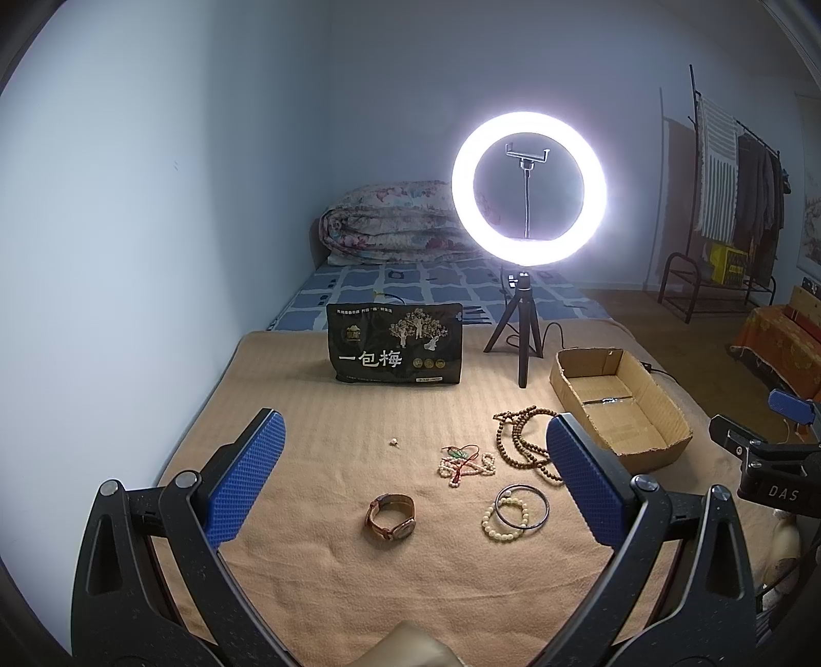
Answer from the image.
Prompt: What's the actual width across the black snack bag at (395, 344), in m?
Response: Best guess: 0.144 m.

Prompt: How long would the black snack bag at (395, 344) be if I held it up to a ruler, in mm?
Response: That's around 236 mm.

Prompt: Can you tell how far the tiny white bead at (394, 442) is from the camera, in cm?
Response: Roughly 43.8 cm.

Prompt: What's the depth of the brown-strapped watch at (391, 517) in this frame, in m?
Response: It's roughly 0.328 m from the lens.

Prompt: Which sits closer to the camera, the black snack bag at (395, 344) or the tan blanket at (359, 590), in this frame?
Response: The tan blanket is in front.

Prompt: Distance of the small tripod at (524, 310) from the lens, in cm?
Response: Depth: 54.6 cm.

